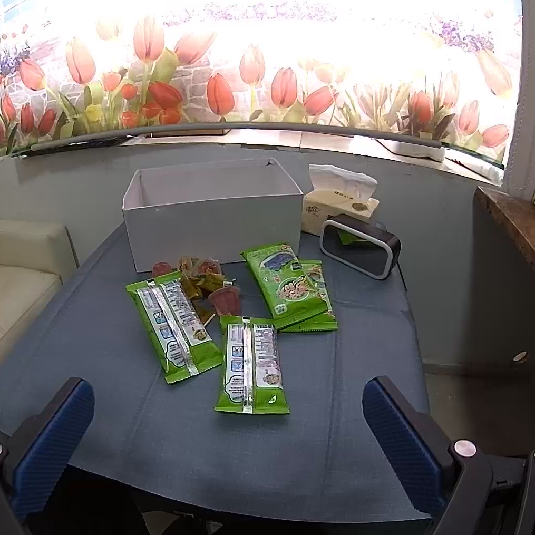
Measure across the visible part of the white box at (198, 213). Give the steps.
Actual size ~ 27.9 cm
Edge pixels: (124, 222), (301, 203)
Apparent size = sqrt((301 - 124)**2 + (222 - 203)**2) = 178 px
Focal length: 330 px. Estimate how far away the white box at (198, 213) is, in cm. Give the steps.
Depth = focal length * actual size / apparent size = 330 * 27.9 / 178 = 51.7 cm
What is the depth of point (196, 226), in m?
0.499
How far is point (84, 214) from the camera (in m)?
0.959
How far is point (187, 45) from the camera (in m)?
0.566
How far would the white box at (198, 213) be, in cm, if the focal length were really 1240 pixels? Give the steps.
Depth = focal length * actual size / apparent size = 1240 * 27.9 / 178 = 194.4 cm
